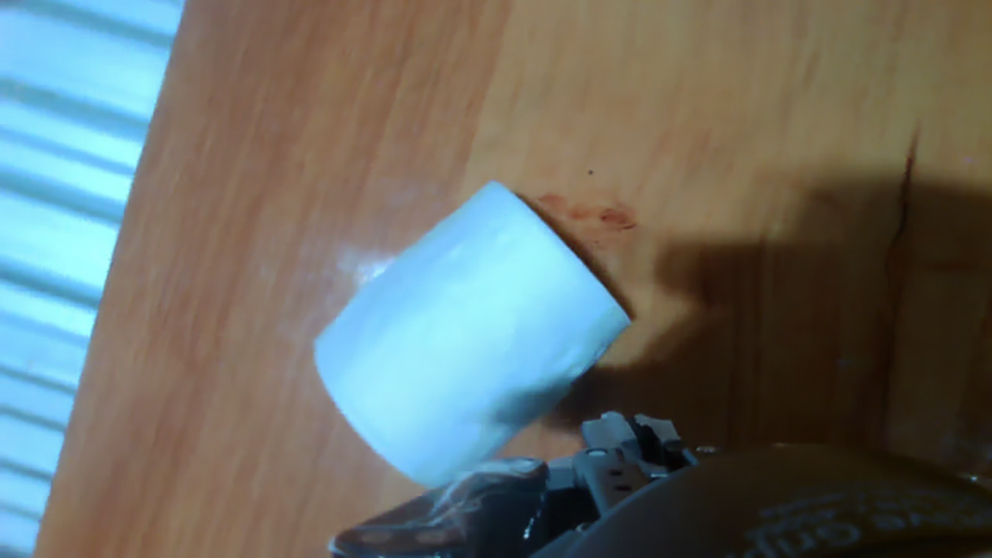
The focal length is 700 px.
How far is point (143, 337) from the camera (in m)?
0.36
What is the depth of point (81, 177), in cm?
36.7
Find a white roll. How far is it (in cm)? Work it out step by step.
Location: (467, 335)
Edge pixels: (358, 433), (570, 249)
Size in pixels = sqrt((570 - 358)^2 + (433 - 249)^2) = 281 px
Physical size: about 10.9 cm
Depth = focal length * physical size / size in pixels = 700 * 10.9 / 281 = 27.2 cm
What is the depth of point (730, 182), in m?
0.36
